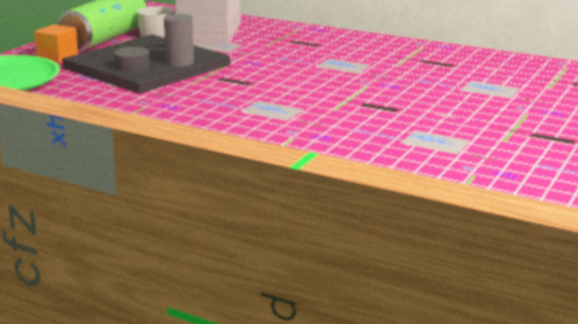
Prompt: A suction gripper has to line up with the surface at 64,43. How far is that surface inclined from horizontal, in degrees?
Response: 90

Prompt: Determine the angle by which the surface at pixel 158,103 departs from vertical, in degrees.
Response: 90

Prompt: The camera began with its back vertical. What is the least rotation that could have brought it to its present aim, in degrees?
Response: 23

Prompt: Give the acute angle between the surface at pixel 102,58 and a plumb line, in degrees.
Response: 90

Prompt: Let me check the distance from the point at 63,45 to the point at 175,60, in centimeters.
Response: 15.5

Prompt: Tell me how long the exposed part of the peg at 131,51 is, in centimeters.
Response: 1.8

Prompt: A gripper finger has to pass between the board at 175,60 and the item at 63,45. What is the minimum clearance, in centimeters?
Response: 2.0

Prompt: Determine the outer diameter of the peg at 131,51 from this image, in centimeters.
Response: 3.9

